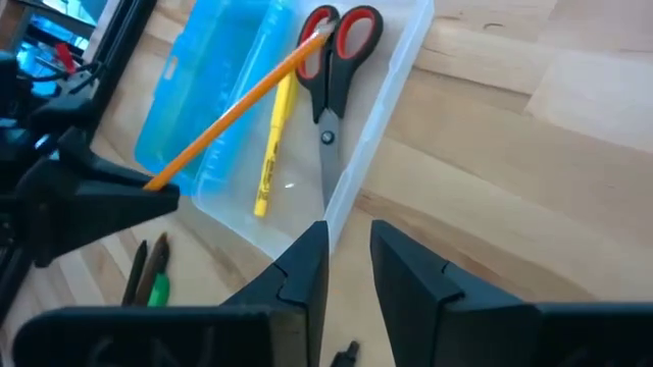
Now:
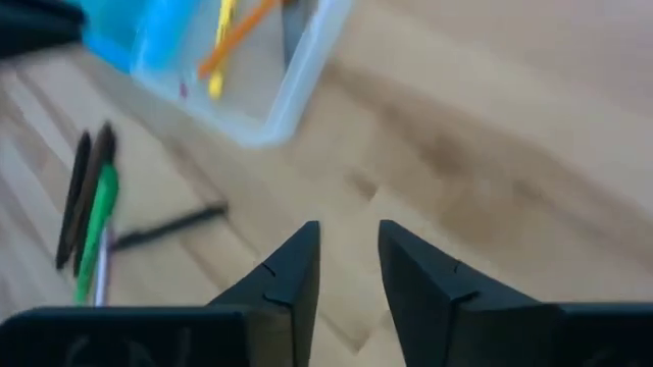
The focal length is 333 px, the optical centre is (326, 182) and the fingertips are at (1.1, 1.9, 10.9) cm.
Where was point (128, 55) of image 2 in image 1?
[192, 183]
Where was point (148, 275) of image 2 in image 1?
out of view
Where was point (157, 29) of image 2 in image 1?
[218, 161]
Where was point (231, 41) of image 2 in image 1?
[275, 172]
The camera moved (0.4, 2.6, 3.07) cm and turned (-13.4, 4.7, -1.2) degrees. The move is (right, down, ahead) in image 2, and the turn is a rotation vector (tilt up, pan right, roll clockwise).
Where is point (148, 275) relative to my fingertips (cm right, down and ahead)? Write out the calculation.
Match in image 1: out of view, so can't triangulate
Depth ~ 28.0 cm
Right of the camera ~ -15.1 cm
Down from the camera ~ 7.9 cm
From the fingertips = (right, down, depth) - fingertips = (-15.1, 7.9, 28.0) - (1.1, 1.9, 10.9) = (-16.2, 6.0, 17.1) cm
Between the fingers? no
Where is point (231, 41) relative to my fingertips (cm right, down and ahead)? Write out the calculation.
Match in image 1: (275, 172)
Lens distortion: small
Without the rotation = (275, 172) rotated by (13.4, -4.7, 1.2) degrees = (245, 90)
Disparity in y = 90 - 41 = 49 px
Pixels from centre = 90 - 182 = -92 px
Depth = (focal length * move down - pixels from centre * move ahead) / disparity = (333 * 2.6 - (-92) * 3.07) / 49 = (865.8 - (-282.44)) / 49 = 1148.24 / 49 = 23.4 cm
Right of the camera ~ -6.8 cm
Down from the camera ~ -10.1 cm
From the fingertips = (right, down, depth) - fingertips = (-6.8, -10.1, 23.4) - (1.1, 1.9, 10.9) = (-7.9, -12.0, 12.5) cm
Between the fingers? no
